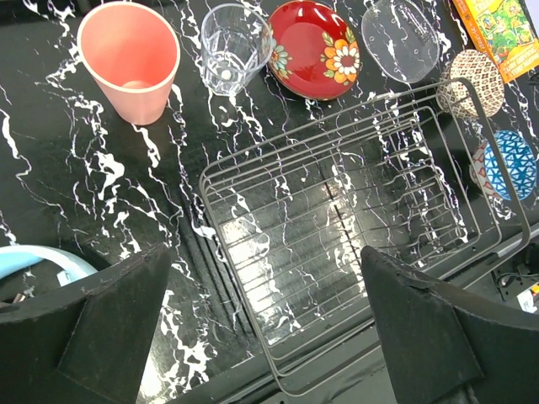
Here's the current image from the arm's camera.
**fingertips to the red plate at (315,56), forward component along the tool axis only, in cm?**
about 41.3 cm

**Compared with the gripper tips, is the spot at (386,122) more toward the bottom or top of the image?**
top

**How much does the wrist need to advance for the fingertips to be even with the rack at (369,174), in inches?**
about 11.3 in

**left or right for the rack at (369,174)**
right

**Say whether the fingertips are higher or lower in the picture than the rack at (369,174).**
lower

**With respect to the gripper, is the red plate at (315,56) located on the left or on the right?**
right

